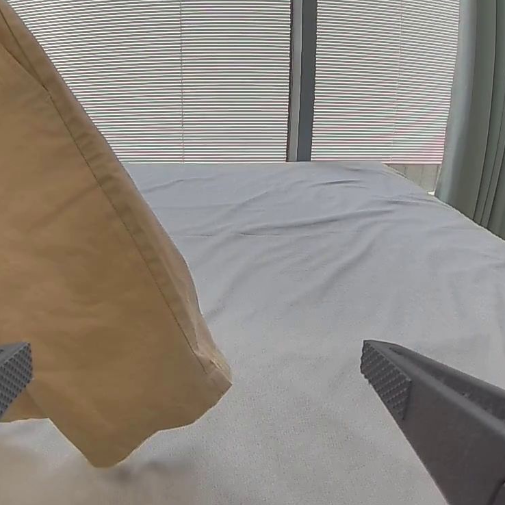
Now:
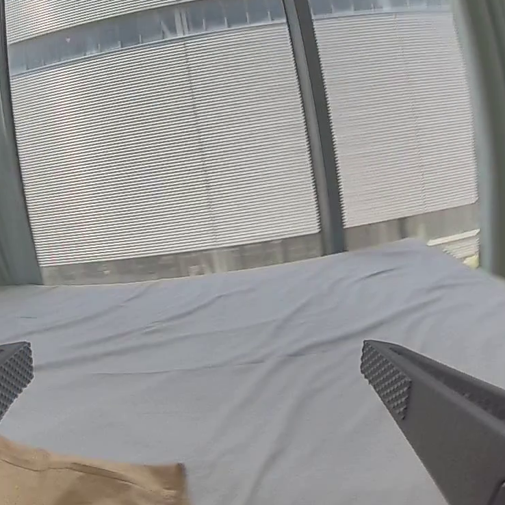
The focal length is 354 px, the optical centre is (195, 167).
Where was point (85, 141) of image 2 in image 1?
[65, 37]
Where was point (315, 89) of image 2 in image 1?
[305, 17]
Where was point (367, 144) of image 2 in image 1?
[347, 81]
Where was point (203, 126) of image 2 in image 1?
[187, 37]
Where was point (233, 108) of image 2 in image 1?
[220, 23]
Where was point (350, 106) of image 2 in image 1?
[337, 41]
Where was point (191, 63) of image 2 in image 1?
out of view
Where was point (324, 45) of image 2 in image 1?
out of view
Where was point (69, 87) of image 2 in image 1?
out of view
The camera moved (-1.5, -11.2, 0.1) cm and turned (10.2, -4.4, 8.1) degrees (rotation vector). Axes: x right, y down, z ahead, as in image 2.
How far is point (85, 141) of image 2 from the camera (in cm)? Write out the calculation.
Same point in image 1: (65, 37)
Lens distortion: too large to triangulate
Estimated depth ≈ 162.7 cm
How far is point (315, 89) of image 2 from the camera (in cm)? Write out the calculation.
Same point in image 1: (305, 17)
Lens distortion: too large to triangulate
Estimated depth ≈ 141.3 cm
